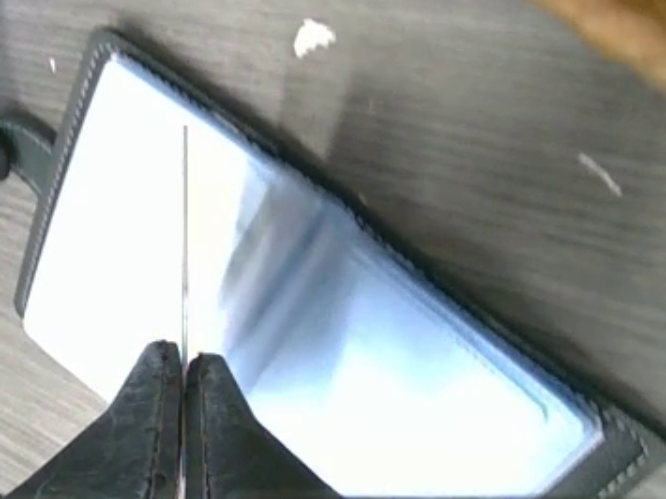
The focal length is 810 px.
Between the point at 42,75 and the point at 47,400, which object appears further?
the point at 47,400

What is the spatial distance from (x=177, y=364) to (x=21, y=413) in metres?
0.173

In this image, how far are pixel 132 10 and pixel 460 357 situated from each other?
0.380ft

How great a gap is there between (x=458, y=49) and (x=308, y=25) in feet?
0.111

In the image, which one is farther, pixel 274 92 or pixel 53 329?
pixel 53 329

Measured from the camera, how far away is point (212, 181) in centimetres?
19.2

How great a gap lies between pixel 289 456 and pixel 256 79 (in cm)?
11.6

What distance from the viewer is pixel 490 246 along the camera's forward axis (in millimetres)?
174

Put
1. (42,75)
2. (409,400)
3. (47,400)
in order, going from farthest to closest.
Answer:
(47,400) → (42,75) → (409,400)

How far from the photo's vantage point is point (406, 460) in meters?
0.187

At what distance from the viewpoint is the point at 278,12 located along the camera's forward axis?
0.182 metres

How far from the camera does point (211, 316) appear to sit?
20.4 centimetres

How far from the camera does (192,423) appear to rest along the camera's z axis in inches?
4.12

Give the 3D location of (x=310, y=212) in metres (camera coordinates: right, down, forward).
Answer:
(-0.006, -0.008, 0.182)

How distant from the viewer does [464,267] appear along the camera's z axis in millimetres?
178

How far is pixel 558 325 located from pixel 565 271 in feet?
0.038

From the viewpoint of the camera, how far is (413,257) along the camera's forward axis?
183 millimetres

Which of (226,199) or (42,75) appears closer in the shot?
(226,199)

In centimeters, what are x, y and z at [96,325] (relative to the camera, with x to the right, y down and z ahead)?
(-6.8, 2.2, 22.6)

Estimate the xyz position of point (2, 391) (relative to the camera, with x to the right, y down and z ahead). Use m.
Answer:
(-0.120, 0.051, 0.278)

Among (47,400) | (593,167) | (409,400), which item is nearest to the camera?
(593,167)

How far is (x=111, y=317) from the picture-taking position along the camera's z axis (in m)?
0.223

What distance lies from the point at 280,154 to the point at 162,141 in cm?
3.0
